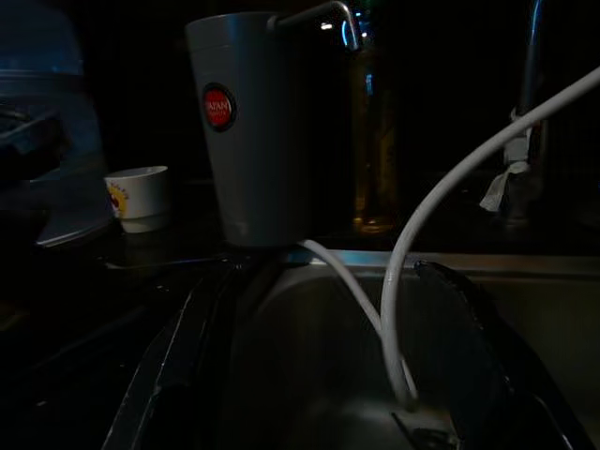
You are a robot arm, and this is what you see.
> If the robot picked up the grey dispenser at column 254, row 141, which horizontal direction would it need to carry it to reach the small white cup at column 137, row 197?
left
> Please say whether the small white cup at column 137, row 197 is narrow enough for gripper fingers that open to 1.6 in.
no
